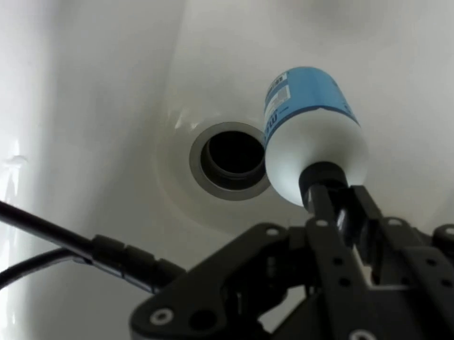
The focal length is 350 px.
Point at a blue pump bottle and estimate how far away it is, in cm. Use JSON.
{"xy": [317, 127], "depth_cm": 18.8}
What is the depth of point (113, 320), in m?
0.319
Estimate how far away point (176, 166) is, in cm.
44.5
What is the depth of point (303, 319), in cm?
8.5
